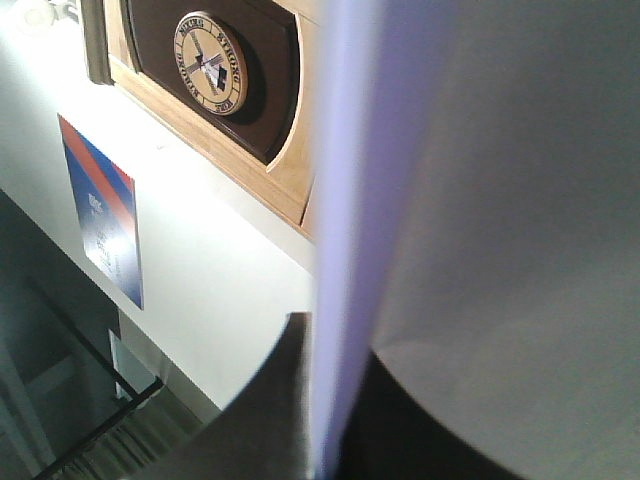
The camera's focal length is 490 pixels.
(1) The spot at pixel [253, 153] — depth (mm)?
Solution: 869 mm
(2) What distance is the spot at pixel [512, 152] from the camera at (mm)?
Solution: 317 mm
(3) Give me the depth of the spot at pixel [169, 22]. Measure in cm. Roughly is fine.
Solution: 84 cm
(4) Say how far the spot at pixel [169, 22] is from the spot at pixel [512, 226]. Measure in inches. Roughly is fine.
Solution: 28 in
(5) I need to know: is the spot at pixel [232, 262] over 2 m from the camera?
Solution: No
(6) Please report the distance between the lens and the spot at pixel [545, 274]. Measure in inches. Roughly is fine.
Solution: 13 in
